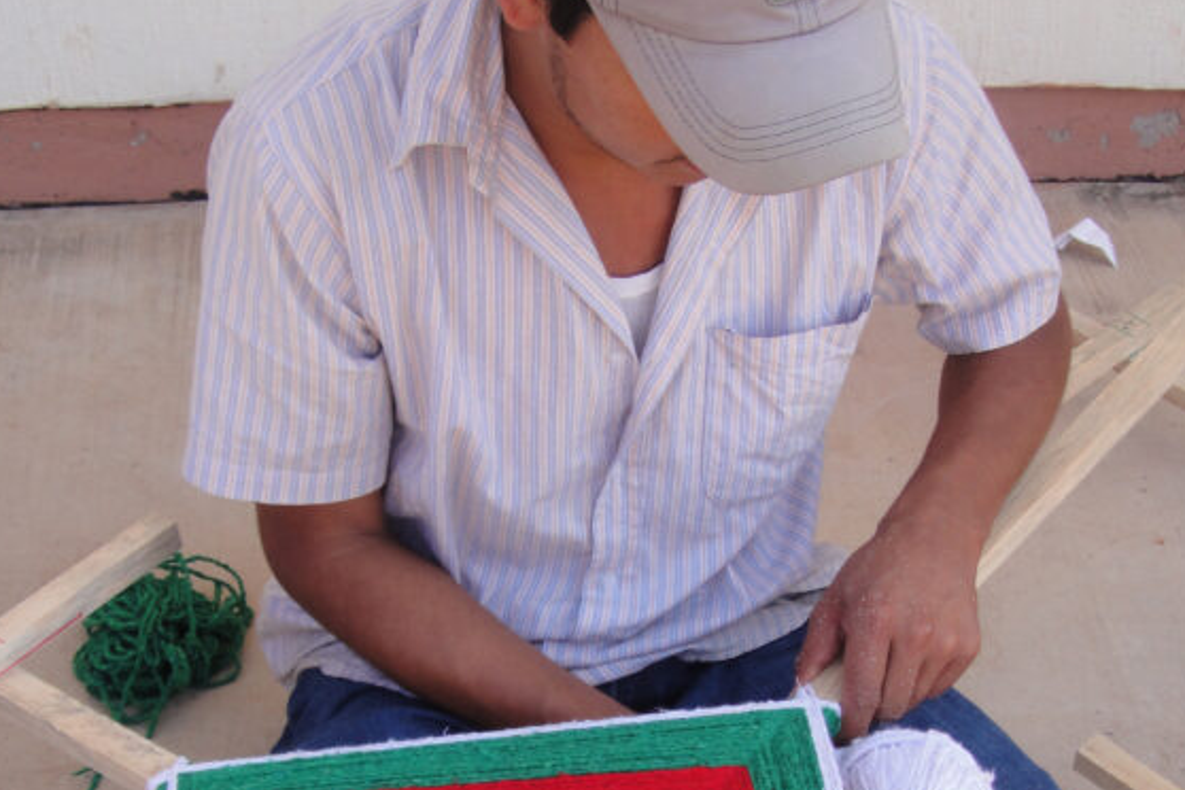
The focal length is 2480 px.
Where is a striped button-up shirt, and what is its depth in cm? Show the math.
Location: (536, 353)
Endpoints: (204, 321), (1033, 328)
Size in pixels = sqrt((1033 - 204)**2 + (328 - 321)**2) = 829 px
Actual size ~ 47.0 cm
Distance = focal length * actual size / size in pixels = 2480 * 47.0 / 829 = 140.6 cm
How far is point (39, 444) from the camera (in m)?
2.004
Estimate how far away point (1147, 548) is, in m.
1.934
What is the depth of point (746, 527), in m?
1.502
